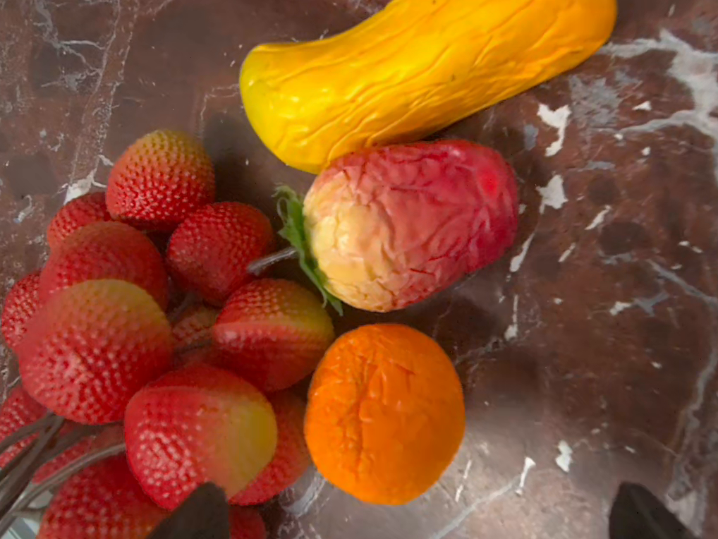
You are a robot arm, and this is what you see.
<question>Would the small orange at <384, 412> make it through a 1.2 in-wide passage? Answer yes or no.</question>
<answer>No</answer>
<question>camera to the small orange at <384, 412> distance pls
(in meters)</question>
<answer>0.137</answer>
